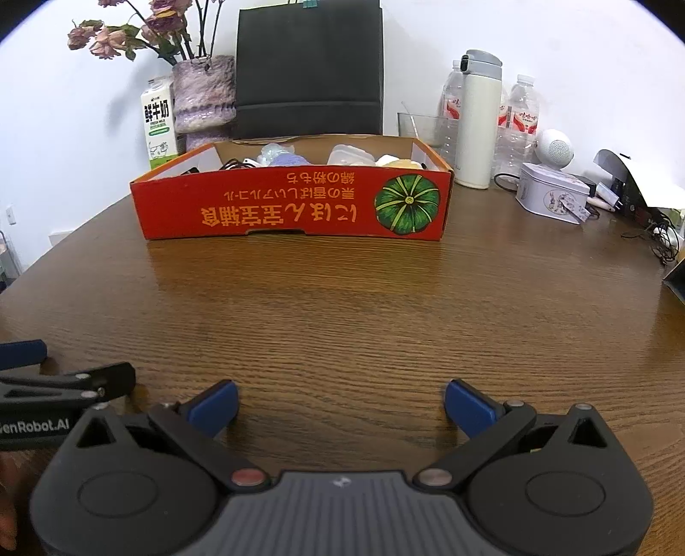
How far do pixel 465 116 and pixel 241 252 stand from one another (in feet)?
1.259

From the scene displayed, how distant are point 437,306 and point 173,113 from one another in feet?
2.009

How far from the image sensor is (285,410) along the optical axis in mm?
148

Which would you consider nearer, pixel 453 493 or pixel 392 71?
pixel 453 493

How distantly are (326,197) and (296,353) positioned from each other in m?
0.151

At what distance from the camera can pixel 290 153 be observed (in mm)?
406

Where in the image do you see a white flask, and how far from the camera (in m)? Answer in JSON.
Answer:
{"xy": [479, 120], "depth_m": 0.384}

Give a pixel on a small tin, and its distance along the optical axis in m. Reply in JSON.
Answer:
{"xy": [550, 198], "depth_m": 0.363}

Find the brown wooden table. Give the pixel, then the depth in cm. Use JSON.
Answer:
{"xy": [342, 308], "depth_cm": 21.2}

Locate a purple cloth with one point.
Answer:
(289, 160)

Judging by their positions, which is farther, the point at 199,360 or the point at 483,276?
the point at 483,276

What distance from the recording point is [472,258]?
26.8cm

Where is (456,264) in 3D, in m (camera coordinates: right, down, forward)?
(0.096, -0.038, 0.260)

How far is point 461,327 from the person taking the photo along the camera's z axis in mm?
197

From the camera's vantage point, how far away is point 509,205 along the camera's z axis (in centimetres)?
40.0

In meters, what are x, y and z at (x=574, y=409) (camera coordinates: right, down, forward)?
(0.069, 0.030, 0.073)

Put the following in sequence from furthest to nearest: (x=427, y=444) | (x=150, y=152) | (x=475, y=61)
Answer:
1. (x=150, y=152)
2. (x=475, y=61)
3. (x=427, y=444)

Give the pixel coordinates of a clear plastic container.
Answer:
(349, 155)

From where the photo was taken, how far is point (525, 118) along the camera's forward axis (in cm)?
43.1

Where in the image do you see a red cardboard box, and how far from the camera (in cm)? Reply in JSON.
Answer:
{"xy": [291, 203], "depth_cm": 27.2}

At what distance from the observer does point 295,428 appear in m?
0.141

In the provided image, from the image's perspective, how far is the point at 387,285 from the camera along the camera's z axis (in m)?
0.232

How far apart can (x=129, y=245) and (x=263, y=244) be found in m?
0.175
